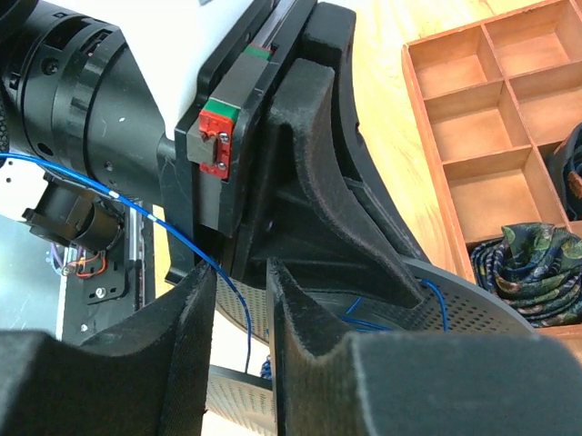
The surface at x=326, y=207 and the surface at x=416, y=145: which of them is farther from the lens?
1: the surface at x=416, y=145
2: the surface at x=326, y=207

1

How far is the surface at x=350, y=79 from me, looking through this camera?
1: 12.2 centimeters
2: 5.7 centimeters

1

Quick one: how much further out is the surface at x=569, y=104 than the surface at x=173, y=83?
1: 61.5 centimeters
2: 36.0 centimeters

2

